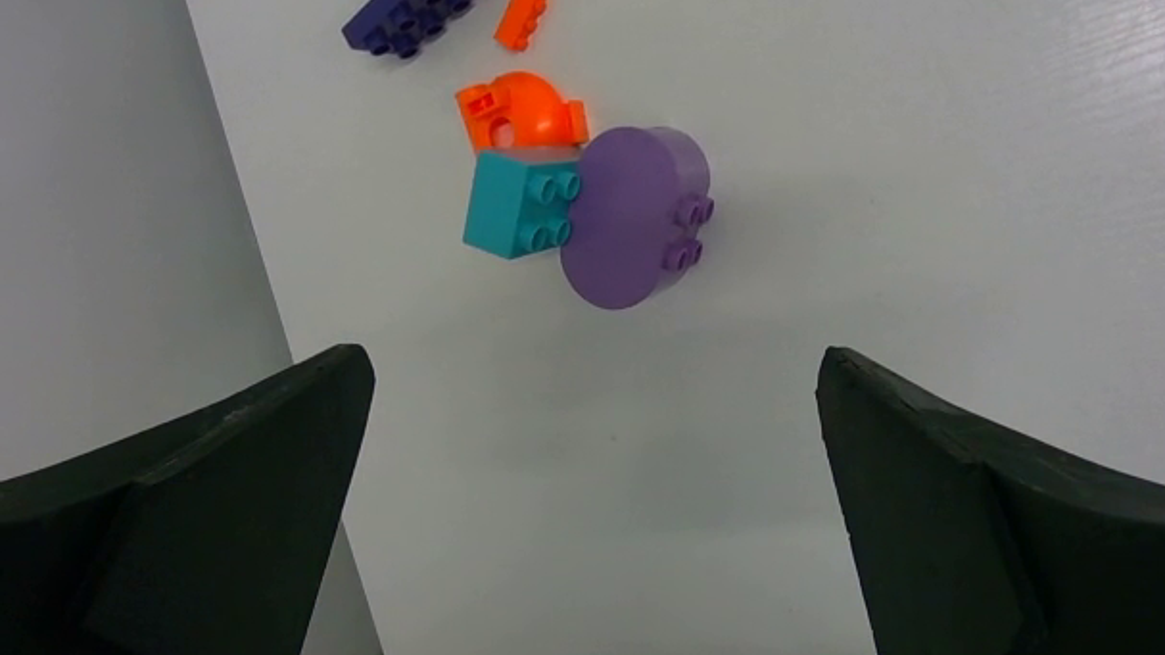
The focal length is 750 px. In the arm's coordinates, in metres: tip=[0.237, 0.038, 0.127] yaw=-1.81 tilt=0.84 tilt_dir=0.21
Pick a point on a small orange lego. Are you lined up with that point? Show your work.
Small orange lego: at (526, 4)
Spot straight below the gripper: (767, 275)
Offset right in the image ≈ -0.093 m
Offset up in the image ≈ 0.100 m
Image right, in the arm's axes = (cos(yaw), sin(yaw)) = (cos(-1.81), sin(-1.81)) = (-0.237, -0.972)
Image up, in the arm's axes = (-sin(yaw), cos(yaw)) = (0.972, -0.237)
Move = offset right · image right + offset up · image up = -0.093 · (-0.237, -0.972) + 0.100 · (0.972, -0.237) = (0.119, 0.067) m
Goal = tip + move = (0.237, 0.038) + (0.119, 0.067) = (0.356, 0.105) m
Distance to move = √(0.119² + 0.067²) = 0.137 m
Lined up (within 0.02 m)? 0.137 ≥ 0.02, so no
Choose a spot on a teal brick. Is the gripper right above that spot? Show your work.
Teal brick: at (526, 187)
Spot straight below the gripper: (767, 275)
Offset right in the image ≈ -0.059 m
Offset up in the image ≈ 0.032 m
Image right, in the arm's axes = (cos(yaw), sin(yaw)) = (cos(-1.81), sin(-1.81)) = (-0.237, -0.972)
Image up, in the arm's axes = (-sin(yaw), cos(yaw)) = (0.972, -0.237)
Move = offset right · image right + offset up · image up = -0.059 · (-0.237, -0.972) + 0.032 · (0.972, -0.237) = (0.045, 0.050) m
Goal = tip + move = (0.237, 0.038) + (0.045, 0.050) = (0.282, 0.088) m
Distance to move = √(0.045² + 0.050²) = 0.067 m
Lined up (within 0.02 m)? 0.067 ≥ 0.02, so no
